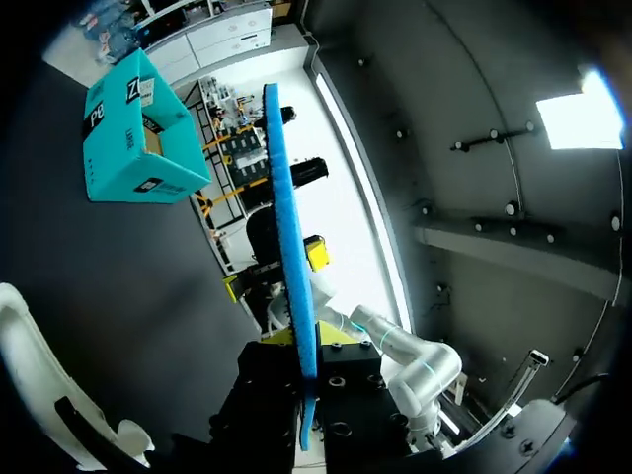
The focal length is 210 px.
the spot at 485,275 distance from viewpoint (centimeters): 217
the spot at 293,162 distance from viewpoint (centimeters): 301
the spot at 465,329 distance from viewpoint (centimeters): 285
the spot at 386,237 distance from viewpoint (centimeters): 314
the spot at 249,381 distance from viewpoint (centimeters): 6
the spot at 348,226 distance from viewpoint (centimeters): 333
the spot at 378,308 camera distance (centimeters): 369
the spot at 386,237 to the spot at 485,275 straight line (centimeters): 168
